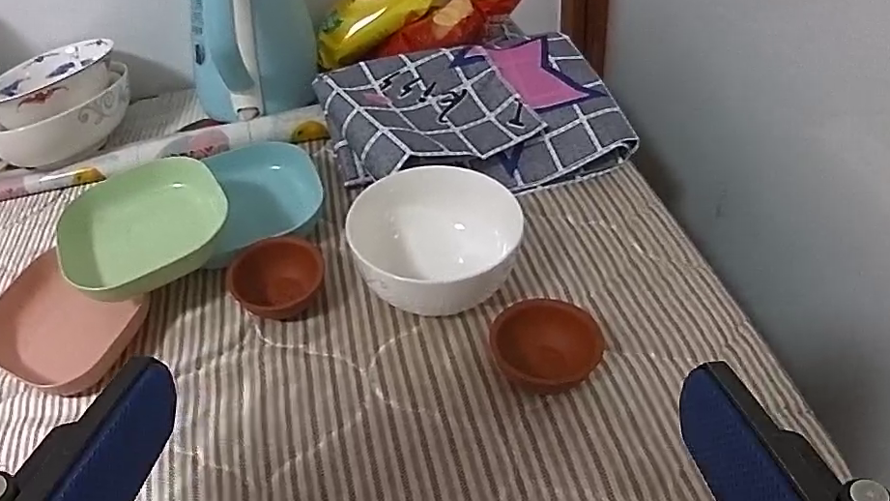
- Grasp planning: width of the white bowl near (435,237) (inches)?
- I'd say 4.7 in.
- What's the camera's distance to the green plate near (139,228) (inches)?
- Its depth is about 17.8 in.
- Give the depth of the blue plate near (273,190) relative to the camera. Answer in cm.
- Depth: 52.8 cm.
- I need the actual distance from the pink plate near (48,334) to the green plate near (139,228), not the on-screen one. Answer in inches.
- Somewhere around 4.7 in.
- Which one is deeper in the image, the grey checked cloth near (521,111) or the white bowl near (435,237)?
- The grey checked cloth is further.
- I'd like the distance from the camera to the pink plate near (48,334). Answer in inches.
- The depth is 15.7 in.
